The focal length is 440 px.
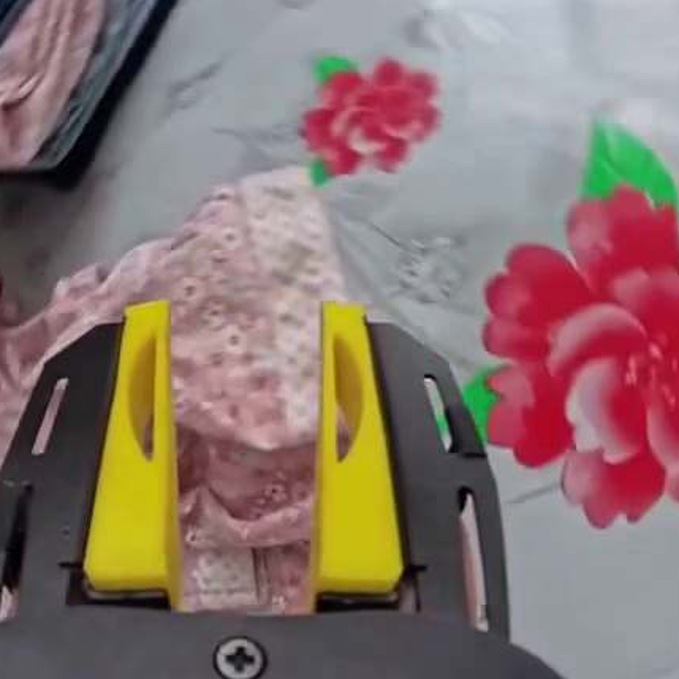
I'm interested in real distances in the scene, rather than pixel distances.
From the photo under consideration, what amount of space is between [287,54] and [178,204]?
0.430 ft

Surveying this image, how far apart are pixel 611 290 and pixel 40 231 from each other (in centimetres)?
46.9

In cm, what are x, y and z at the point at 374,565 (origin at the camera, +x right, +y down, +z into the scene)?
(0.7, 3.4, 6.5)

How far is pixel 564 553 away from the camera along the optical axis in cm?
17.6

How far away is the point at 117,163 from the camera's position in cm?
32.7

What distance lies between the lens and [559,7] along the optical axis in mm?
196

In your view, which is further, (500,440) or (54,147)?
(54,147)

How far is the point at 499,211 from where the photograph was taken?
0.21 meters

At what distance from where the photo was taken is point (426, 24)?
22.7 cm

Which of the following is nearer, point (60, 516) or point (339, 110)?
point (60, 516)

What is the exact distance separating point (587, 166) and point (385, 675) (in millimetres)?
218

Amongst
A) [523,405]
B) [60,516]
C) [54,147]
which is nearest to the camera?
[60,516]

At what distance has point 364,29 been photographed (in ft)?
0.80

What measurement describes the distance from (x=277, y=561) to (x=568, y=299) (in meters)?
0.19

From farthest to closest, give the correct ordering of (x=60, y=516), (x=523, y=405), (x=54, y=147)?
(x=54, y=147) > (x=523, y=405) > (x=60, y=516)

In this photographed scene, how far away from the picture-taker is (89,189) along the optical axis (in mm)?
340

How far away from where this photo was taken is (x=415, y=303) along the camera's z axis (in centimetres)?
21.8

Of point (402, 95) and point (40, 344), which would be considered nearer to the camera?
point (402, 95)

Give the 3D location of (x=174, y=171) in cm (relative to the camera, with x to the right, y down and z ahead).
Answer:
(-11.7, -12.4, 29.6)

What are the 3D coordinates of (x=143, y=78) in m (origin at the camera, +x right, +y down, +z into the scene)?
(-0.164, -0.236, 0.329)

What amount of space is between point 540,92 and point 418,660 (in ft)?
0.79

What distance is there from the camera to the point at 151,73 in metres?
0.33

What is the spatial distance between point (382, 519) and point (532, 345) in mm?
149
